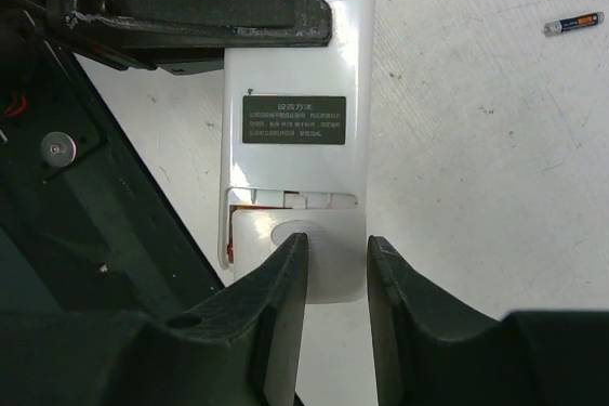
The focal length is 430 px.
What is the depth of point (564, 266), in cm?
35.7
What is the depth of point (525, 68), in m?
0.339
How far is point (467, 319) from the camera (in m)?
0.075
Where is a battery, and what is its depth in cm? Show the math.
Pixel: (560, 26)
Edges: (543, 31), (604, 16)
Apparent size = sqrt((604 - 543)^2 + (31 - 16)^2) = 63 px
Actual size: about 4.5 cm
Depth = focal length * actual size / apparent size = 430 * 4.5 / 63 = 30.7 cm
